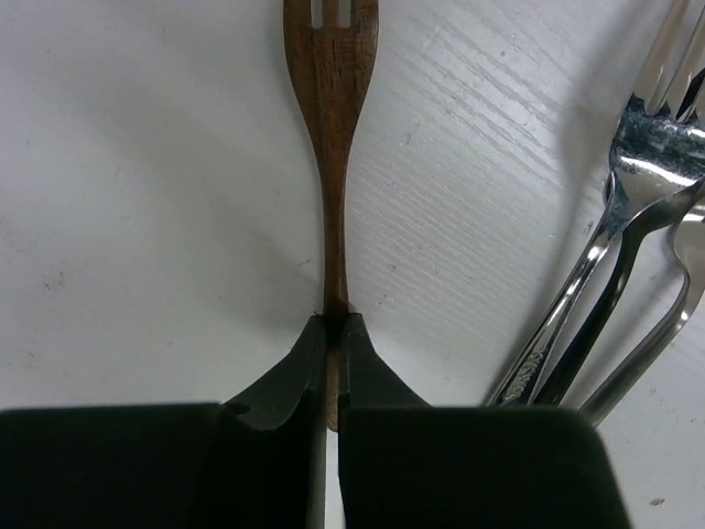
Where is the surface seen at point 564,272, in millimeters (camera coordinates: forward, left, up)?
(143, -69, -2)

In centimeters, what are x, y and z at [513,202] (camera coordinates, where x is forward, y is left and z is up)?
(13.5, -4.9, 2.0)

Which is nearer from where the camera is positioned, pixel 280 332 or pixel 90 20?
pixel 90 20

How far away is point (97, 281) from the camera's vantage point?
0.144m

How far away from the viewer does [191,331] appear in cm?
15.1

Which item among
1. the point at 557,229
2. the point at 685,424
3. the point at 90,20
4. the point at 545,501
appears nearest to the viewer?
the point at 545,501

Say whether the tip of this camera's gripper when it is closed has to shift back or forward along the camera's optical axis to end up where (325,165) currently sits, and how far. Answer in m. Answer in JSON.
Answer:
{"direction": "back", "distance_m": 0.023}

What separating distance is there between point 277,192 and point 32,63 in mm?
75

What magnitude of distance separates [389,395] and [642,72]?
115 millimetres

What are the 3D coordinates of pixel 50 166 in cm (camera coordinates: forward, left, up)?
(13.0, 9.2, 3.0)

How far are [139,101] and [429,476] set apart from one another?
5.13 inches

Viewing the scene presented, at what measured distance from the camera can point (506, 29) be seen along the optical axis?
11.7cm

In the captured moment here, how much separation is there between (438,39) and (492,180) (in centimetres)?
4.3

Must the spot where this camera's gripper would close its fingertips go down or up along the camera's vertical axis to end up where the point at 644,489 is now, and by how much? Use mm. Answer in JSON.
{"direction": "down", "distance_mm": 74}

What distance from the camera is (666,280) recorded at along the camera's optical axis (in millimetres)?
143

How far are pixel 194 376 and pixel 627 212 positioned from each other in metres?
0.156

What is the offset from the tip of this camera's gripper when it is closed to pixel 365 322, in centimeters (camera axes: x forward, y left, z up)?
(0.1, -0.9, 0.0)

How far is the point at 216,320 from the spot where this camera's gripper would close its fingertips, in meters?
0.042

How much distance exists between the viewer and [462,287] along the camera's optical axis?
14.5 cm

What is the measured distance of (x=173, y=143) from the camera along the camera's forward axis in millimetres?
128

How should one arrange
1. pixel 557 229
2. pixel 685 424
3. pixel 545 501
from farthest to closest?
1. pixel 685 424
2. pixel 557 229
3. pixel 545 501

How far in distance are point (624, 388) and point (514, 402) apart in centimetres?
4.0

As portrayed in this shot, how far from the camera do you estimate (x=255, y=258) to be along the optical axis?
0.141m

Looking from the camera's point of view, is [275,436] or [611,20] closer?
[275,436]

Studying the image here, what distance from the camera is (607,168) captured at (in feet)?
0.426

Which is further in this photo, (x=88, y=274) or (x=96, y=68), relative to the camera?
(x=88, y=274)

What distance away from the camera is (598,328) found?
147 mm
